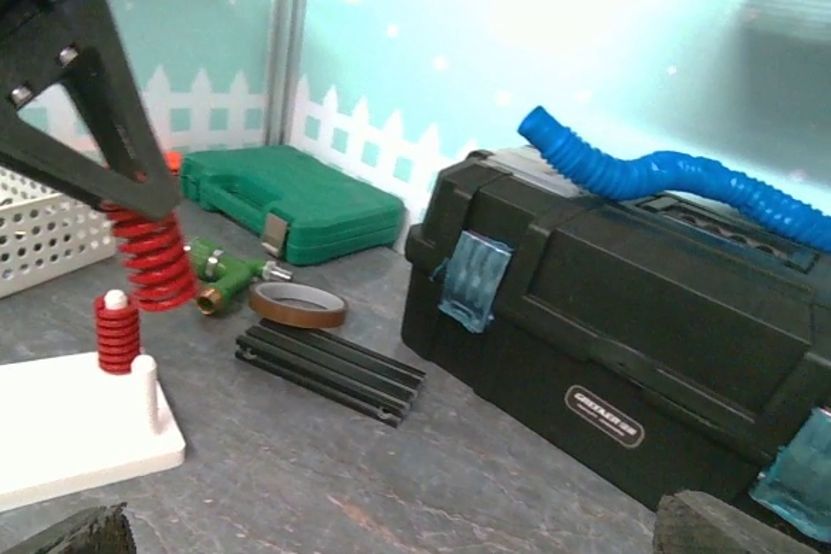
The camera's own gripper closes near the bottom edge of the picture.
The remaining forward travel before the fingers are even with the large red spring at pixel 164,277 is 16 cm.
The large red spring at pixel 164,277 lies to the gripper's left.
